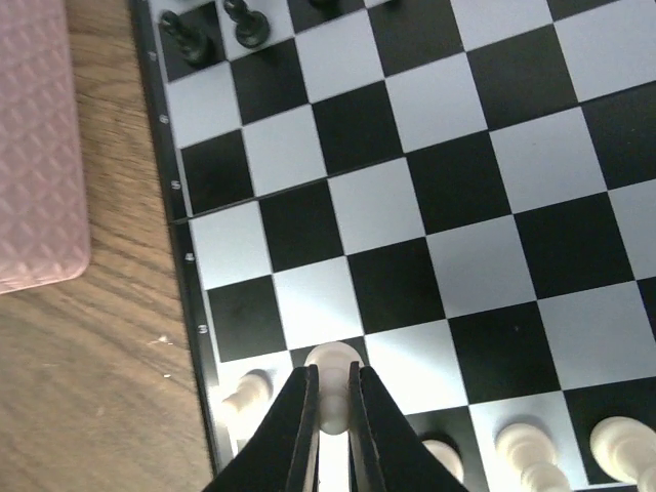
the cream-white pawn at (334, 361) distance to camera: 106 mm
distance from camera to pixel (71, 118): 209 mm
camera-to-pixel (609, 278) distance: 135 mm
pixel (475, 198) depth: 147 mm
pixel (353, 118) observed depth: 161 mm
